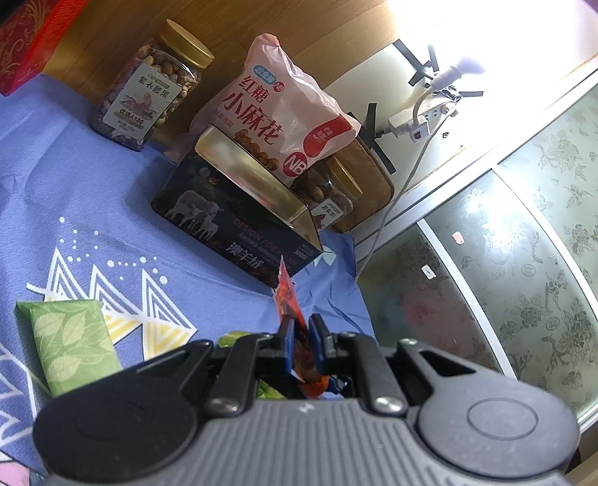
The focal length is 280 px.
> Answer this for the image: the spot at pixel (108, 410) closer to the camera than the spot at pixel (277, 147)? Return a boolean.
true
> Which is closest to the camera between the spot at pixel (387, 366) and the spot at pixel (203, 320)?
The closer one is the spot at pixel (387, 366).
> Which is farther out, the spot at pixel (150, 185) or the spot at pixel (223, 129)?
My answer is the spot at pixel (223, 129).
